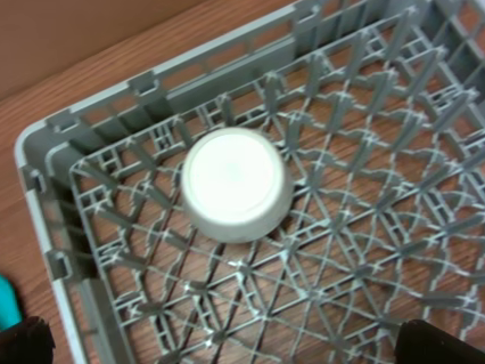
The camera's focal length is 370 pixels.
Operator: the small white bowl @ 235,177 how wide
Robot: 10.1 centimetres
